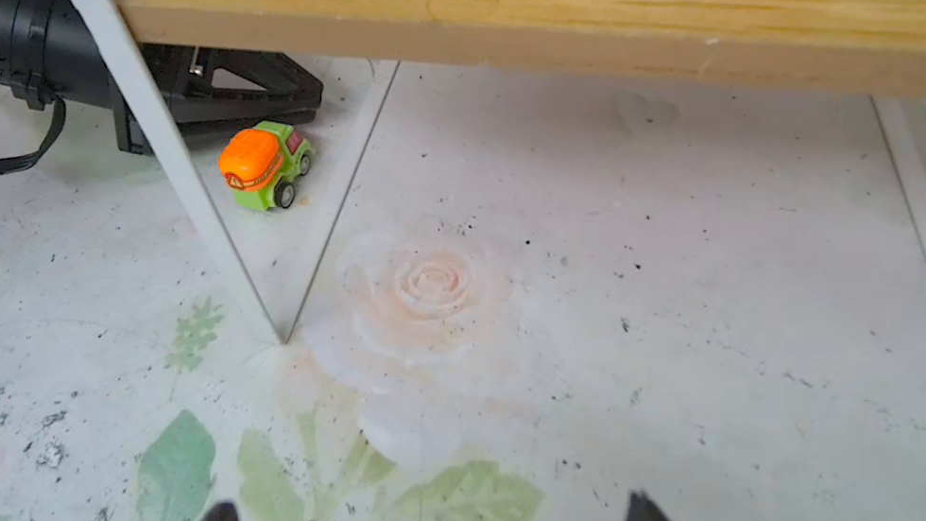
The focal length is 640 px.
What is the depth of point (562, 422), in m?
0.25
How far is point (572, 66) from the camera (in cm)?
14.9
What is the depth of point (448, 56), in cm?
15.6
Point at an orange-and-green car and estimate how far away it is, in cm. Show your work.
Location: (268, 156)
Edges: (244, 207), (283, 124)
Size in pixels = √((283 - 244)² + (207 - 124)²) = 92 px
Actual size ≈ 4.6 cm
Distance from the camera = focal length × actual size / size in pixels = 640 × 4.6 / 92 = 32.0 cm
